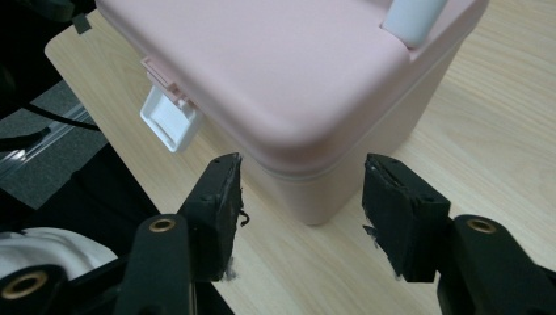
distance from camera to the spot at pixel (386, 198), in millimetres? Around 83 mm.
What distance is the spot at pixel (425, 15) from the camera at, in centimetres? 11.9 cm from the camera.
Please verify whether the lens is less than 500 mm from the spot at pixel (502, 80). Yep
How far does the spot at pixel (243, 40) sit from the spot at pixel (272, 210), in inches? About 6.1 in apart.
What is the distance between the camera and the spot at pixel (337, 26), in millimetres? Looks like 138 mm.
